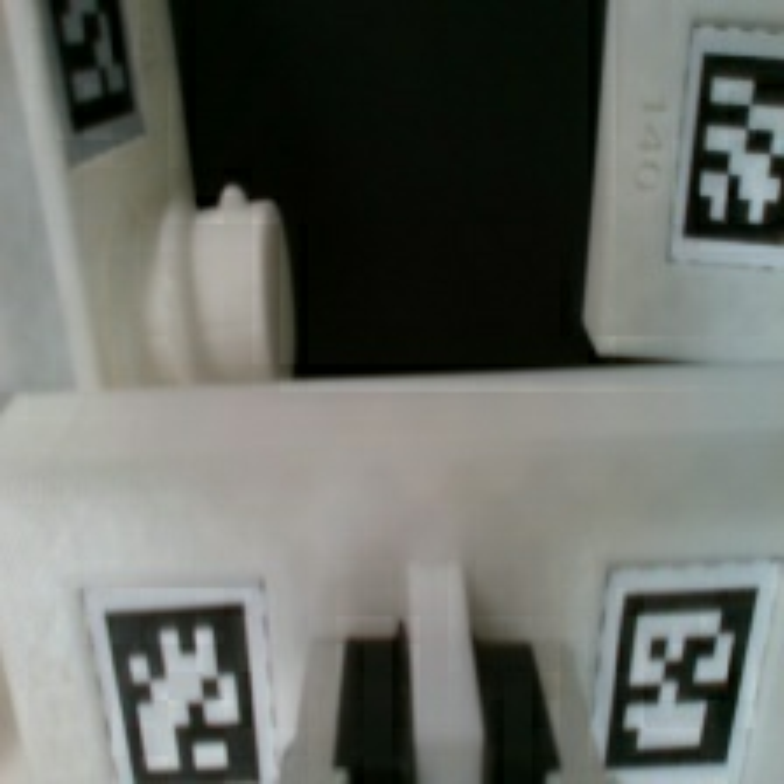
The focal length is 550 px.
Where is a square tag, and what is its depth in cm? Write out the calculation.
Position in the image: (183, 673)
Edges: (103, 686), (271, 686)
Size in the image = 271 − 103 = 168 px
Real size ≈ 2.2 cm
Depth = focal length × real size / size in the image = 550 × 2.2 / 168 = 7.2 cm
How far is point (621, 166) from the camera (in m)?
0.109
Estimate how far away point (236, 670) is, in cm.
7.5
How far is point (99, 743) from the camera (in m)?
0.078
